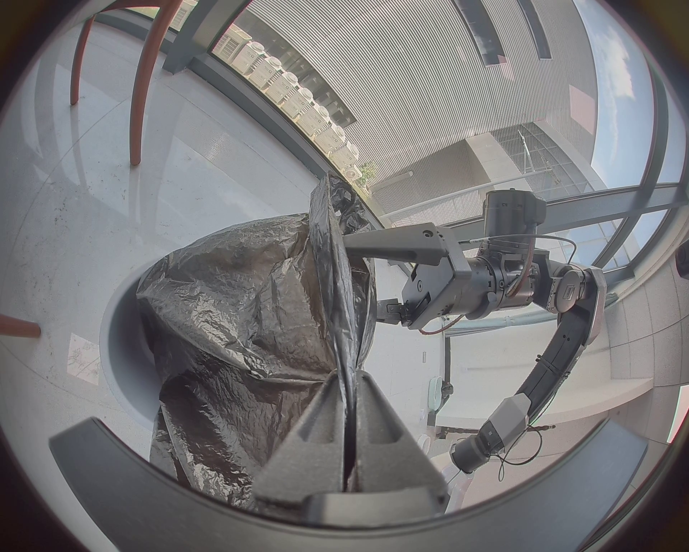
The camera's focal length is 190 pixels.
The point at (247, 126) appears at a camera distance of 0.501 m.
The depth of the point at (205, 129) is 0.380 m.
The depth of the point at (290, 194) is 0.636 m.
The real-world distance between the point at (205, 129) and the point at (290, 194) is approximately 0.361 m.
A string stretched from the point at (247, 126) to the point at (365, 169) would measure 0.538 m.
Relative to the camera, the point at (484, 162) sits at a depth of 0.644 m.
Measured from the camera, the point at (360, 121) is 0.597 m away.
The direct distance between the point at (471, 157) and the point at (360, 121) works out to 0.511 m.
